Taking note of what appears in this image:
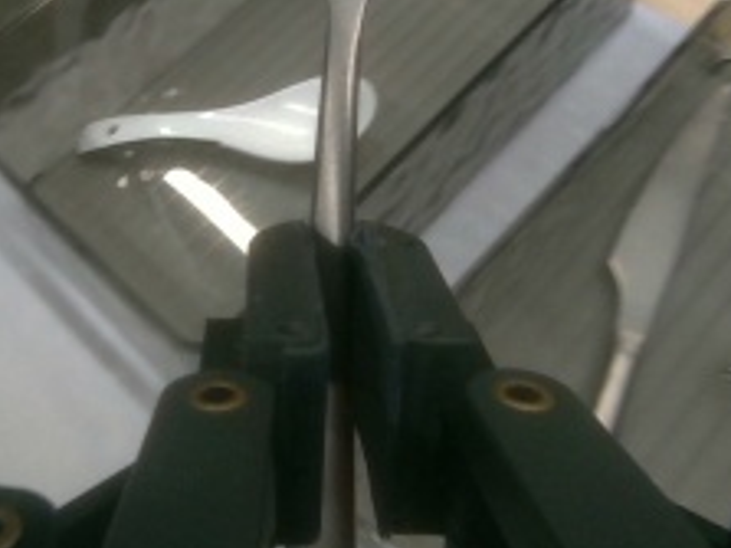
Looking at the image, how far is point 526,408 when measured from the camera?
0.072 meters

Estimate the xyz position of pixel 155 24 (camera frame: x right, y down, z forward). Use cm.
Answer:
(-9.5, -11.3, 30.6)

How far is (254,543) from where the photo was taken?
0.175ft

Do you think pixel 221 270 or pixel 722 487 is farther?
pixel 221 270

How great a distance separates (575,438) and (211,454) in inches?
1.28

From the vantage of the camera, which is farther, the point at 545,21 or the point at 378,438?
the point at 545,21

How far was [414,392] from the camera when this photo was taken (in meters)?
0.078

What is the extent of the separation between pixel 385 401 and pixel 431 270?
2.0cm

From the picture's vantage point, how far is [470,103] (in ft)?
0.780

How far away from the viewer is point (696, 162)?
30.3 cm

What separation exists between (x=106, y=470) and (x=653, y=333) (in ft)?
0.675

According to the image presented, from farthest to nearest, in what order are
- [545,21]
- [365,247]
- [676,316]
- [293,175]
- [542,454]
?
[293,175] → [676,316] → [545,21] → [365,247] → [542,454]

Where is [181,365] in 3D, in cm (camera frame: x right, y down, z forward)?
(-7.1, 3.6, 27.1)

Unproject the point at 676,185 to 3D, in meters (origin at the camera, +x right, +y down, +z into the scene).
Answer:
(0.122, -0.036, 0.299)

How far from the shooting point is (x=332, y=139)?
0.115 m

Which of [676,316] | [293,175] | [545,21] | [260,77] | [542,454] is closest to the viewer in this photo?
[542,454]

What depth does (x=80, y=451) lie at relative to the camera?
0.848ft

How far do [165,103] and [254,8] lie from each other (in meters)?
0.068

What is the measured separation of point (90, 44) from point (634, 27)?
0.242 m

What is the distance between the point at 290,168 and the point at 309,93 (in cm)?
3.3

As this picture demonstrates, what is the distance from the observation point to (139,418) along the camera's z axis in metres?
0.264

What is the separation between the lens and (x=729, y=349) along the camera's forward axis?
272 millimetres
